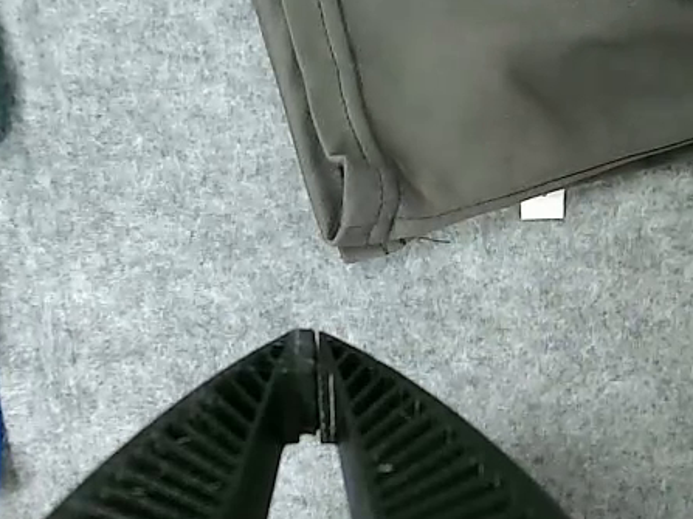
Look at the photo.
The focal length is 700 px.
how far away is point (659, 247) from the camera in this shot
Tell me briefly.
Its depth is about 22.6 cm.
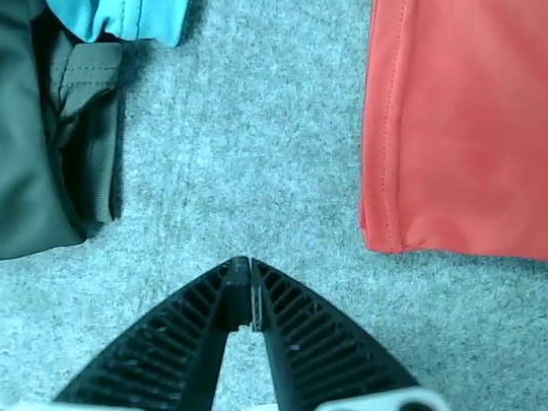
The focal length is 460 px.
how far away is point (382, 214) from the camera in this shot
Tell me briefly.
Its depth is about 20.8 cm.
